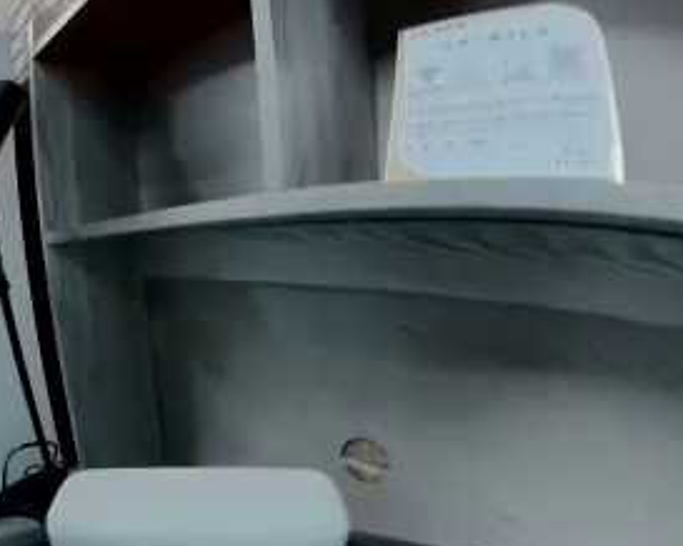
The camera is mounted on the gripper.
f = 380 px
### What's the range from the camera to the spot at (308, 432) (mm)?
Approx. 369 mm.

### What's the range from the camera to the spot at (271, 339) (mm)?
Approx. 382 mm.

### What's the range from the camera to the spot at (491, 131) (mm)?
Approx. 208 mm.

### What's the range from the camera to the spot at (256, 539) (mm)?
Approx. 59 mm.

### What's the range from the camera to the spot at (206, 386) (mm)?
Approx. 429 mm.

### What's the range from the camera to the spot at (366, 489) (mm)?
Approx. 341 mm.

